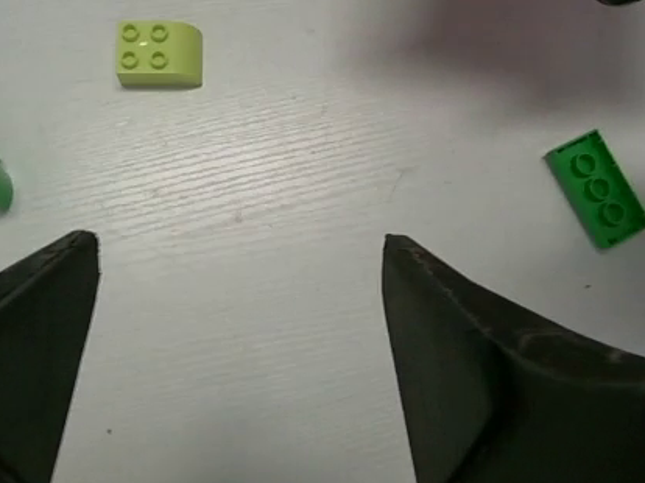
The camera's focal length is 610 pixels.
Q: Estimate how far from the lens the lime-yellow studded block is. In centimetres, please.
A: 34.1 cm.
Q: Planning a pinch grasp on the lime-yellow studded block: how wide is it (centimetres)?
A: 4.9 cm.
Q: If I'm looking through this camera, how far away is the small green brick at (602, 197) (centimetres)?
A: 35.5 cm.
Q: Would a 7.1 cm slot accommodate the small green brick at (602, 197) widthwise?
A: Yes.
